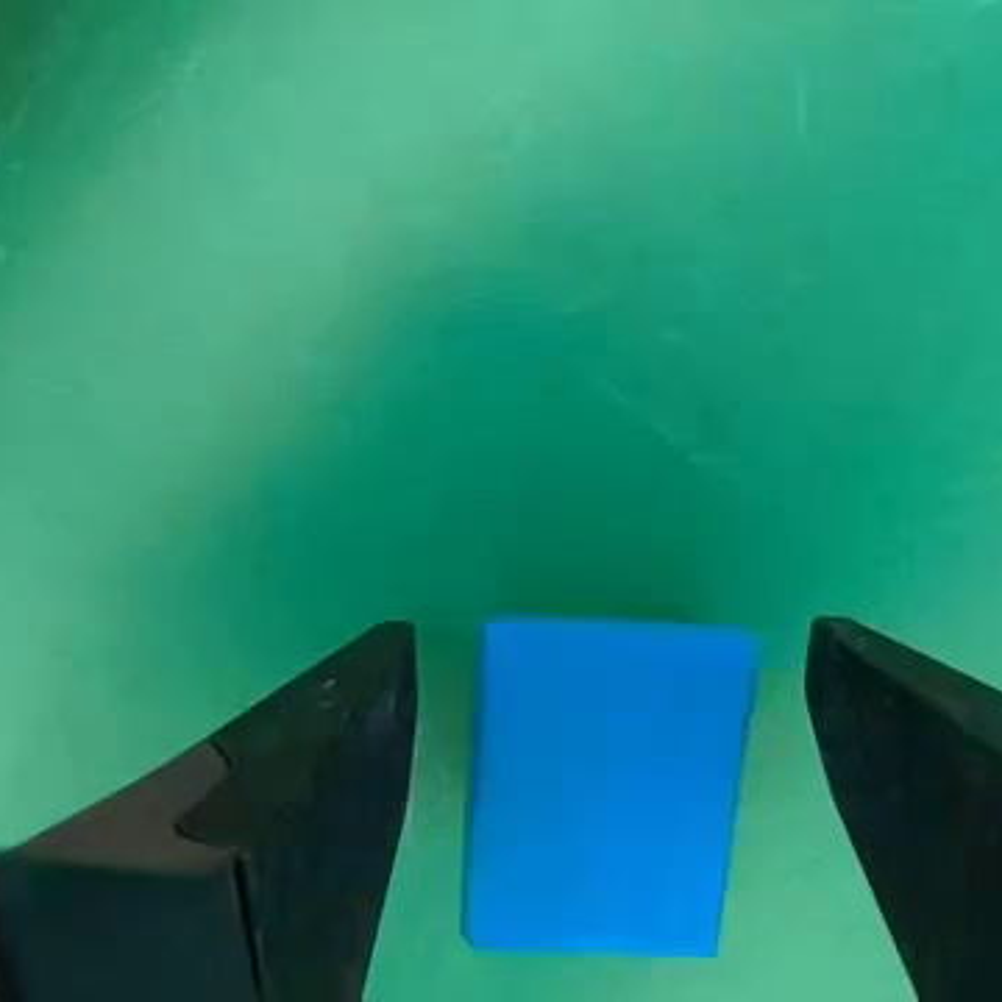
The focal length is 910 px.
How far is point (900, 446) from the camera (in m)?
0.110
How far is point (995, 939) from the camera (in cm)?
7.0
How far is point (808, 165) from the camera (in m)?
0.103
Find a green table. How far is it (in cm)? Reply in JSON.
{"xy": [460, 279], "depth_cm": 10.4}
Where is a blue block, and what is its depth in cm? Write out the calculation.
Pixel: (608, 786)
Endpoints: (474, 780), (735, 796)
Size in the image = √((735 - 474)² + (796 - 780)²) = 261 px
Real size ≈ 2.7 cm
Depth = focal length · real size / size in the image = 910 · 2.7 / 261 = 9.4 cm
